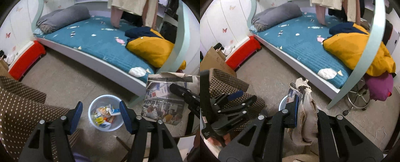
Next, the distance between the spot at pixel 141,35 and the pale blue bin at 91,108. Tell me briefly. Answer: ~0.707 meters
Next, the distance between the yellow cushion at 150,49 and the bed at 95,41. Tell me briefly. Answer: ~0.423 meters
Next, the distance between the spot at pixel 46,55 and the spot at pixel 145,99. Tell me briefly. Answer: ~1.606 meters
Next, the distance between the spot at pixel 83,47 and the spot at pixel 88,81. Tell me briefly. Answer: ~0.430 meters
